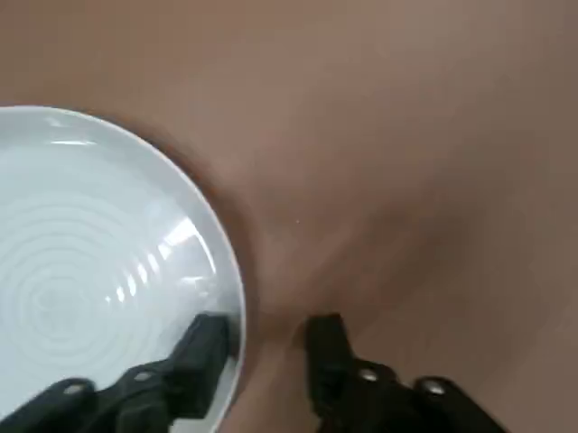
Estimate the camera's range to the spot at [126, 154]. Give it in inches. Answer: About 6.1 inches
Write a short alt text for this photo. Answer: A black two-fingered gripper reaches the edge of a shiny white plate on a brown surface.
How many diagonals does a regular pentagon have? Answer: Five diagonals
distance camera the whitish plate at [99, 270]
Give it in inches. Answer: About 6.4 inches
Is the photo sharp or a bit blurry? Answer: A bit blurry
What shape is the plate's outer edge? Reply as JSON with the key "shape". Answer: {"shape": "round"}
